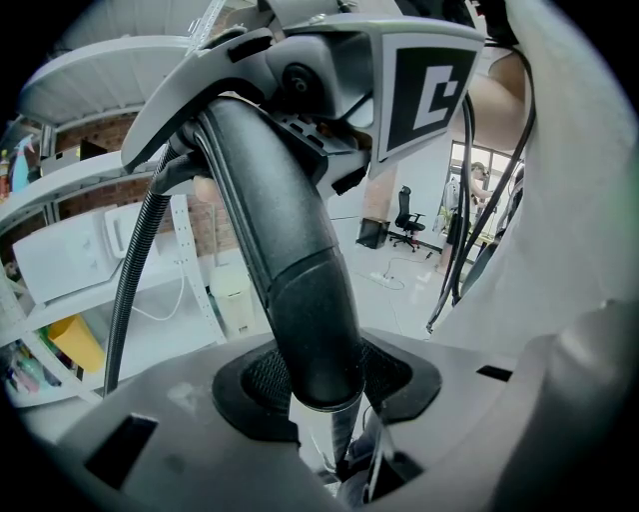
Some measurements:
<question>Given the spot at (337, 235) and the spot at (448, 145), return the one farther from the camera.</question>
<answer>The spot at (448, 145).</answer>
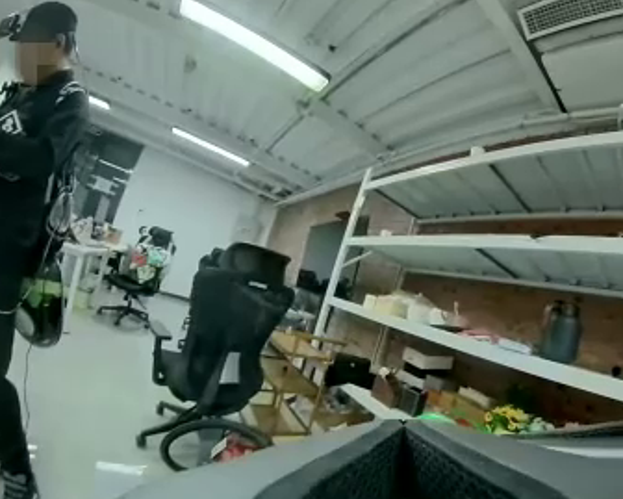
<question>Given the spot at (581, 307) and the spot at (147, 193), return the one farther from the camera.</question>
<answer>The spot at (147, 193).</answer>
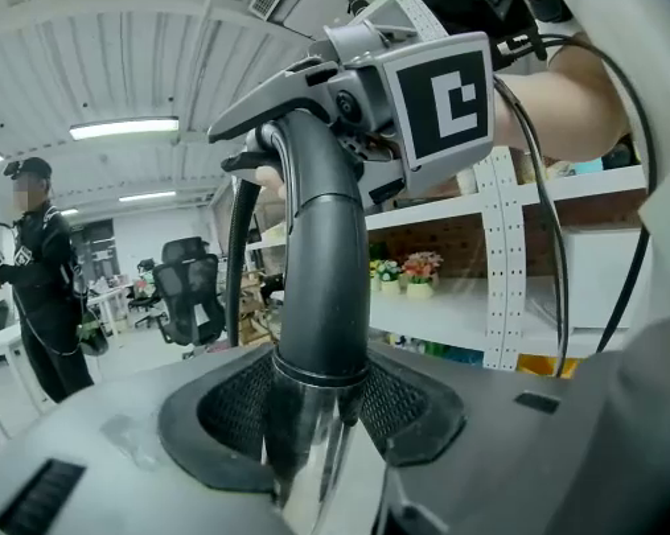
<question>Given the spot at (311, 371) and the spot at (175, 83), return the one farther from the camera.</question>
<answer>The spot at (175, 83).</answer>
